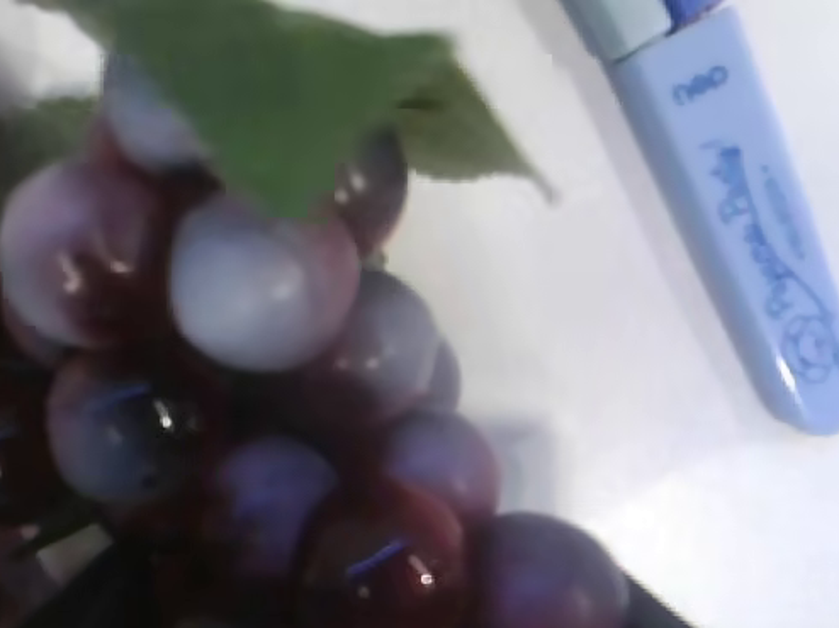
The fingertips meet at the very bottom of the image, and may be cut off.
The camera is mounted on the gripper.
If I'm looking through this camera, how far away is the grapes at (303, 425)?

The depth is 8.9cm.

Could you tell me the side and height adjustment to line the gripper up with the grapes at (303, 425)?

It needs 0.6cm to the left and 3.6cm up.

